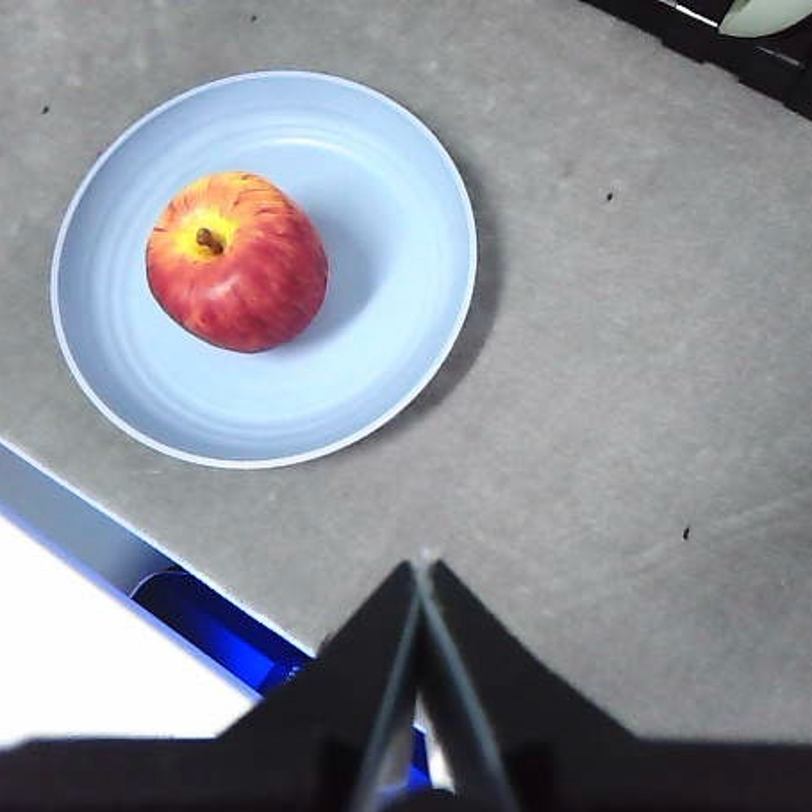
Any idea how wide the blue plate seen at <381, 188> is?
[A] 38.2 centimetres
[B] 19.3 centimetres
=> [B]
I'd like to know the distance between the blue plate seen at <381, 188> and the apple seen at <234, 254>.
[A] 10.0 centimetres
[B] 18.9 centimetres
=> [A]
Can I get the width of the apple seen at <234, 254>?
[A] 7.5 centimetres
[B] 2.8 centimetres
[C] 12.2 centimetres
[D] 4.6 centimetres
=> [A]
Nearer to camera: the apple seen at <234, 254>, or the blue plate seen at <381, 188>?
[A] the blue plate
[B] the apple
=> [B]
